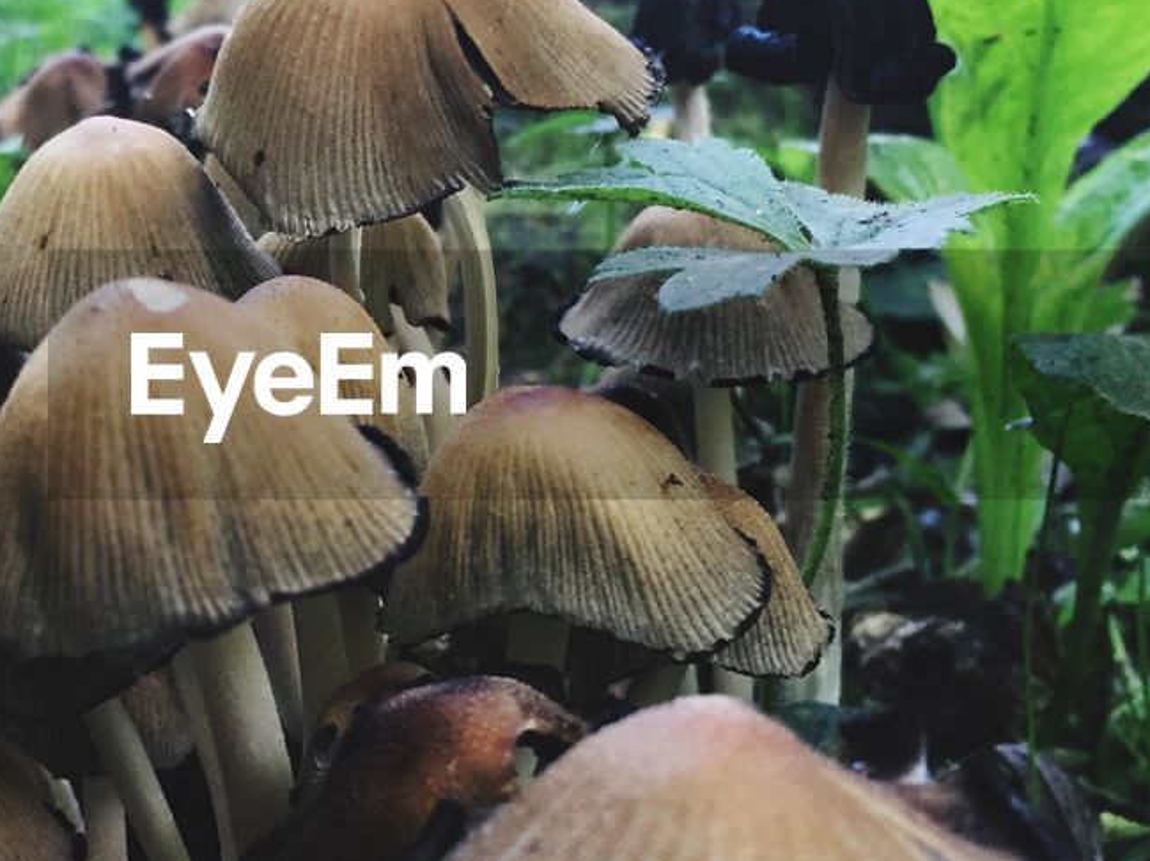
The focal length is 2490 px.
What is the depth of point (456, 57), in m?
0.265
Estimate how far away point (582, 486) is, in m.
0.253
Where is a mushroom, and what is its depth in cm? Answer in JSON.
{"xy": [856, 59], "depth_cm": 28.7}
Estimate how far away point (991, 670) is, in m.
0.341
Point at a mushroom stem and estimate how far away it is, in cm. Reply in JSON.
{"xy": [828, 399], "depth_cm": 30.1}
